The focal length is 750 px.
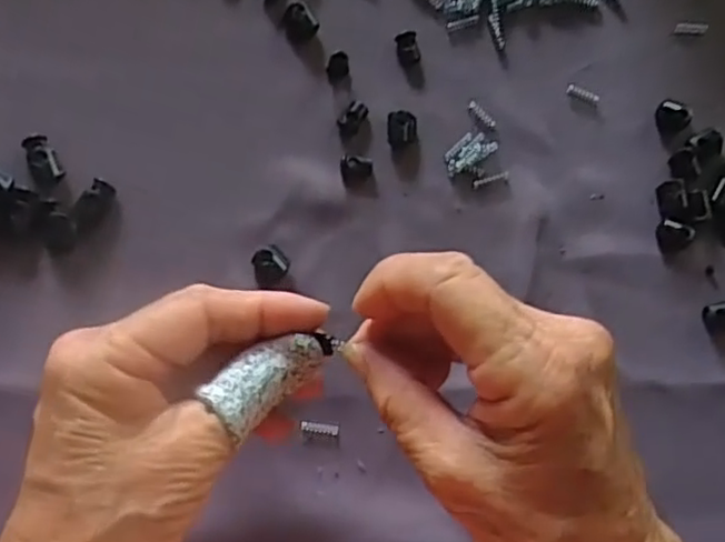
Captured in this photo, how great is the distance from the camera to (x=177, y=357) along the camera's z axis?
0.784 feet

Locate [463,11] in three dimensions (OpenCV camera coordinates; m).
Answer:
(0.046, -0.119, 0.344)

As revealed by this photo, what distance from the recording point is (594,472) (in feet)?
0.688

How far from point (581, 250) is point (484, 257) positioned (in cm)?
4.5

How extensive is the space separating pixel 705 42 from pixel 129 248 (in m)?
0.281

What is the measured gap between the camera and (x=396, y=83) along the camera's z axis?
339mm

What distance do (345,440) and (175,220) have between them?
4.64 inches

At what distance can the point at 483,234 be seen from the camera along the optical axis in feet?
1.086

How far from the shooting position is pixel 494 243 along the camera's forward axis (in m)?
0.330

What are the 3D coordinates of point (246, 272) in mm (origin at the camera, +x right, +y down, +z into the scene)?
(-50, 1, 322)

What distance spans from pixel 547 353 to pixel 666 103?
7.64 inches

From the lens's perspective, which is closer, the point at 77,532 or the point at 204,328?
the point at 77,532

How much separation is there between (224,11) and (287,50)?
0.108 feet

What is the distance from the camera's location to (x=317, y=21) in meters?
0.333

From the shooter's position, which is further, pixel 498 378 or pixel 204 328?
pixel 204 328

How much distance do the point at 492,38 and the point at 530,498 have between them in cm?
21.7

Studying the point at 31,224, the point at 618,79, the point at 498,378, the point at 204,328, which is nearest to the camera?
the point at 498,378

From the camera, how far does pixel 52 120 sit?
1.038ft

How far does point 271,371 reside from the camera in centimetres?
24.9

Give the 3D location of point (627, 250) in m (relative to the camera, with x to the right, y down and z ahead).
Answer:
(0.119, -0.009, 0.338)

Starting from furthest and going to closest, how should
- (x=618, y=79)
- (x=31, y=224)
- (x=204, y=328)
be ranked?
(x=618, y=79)
(x=31, y=224)
(x=204, y=328)

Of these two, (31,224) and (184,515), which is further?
(31,224)

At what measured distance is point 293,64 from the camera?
334 mm
